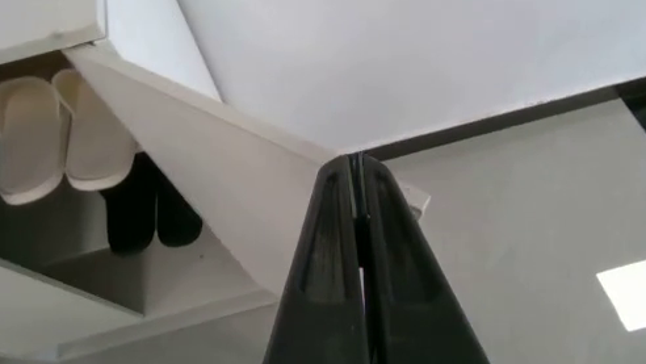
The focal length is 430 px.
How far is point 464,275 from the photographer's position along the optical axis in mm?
1066

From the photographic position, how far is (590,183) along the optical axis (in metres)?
1.145

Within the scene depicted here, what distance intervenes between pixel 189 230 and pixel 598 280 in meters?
0.976

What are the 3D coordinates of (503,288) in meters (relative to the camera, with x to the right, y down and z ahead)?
(0.443, 0.262, 1.052)

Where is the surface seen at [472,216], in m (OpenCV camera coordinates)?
(0.388, 0.090, 1.124)

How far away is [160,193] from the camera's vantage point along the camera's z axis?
79.4cm

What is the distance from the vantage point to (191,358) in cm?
103.6

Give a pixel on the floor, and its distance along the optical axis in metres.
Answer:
(536, 206), 1.129 metres

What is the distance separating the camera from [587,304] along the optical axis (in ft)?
3.395

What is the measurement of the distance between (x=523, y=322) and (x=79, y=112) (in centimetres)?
102.1

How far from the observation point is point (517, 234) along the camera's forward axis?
1.100m

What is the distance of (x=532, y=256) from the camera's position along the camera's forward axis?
1084 millimetres

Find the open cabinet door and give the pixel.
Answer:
(234, 172)

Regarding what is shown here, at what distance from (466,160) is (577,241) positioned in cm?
34.3

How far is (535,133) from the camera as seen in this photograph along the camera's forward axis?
1.204 m

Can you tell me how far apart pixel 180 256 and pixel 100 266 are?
184 millimetres

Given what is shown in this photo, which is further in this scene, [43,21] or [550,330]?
[550,330]

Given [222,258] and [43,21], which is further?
[222,258]

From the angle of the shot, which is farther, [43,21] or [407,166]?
[407,166]
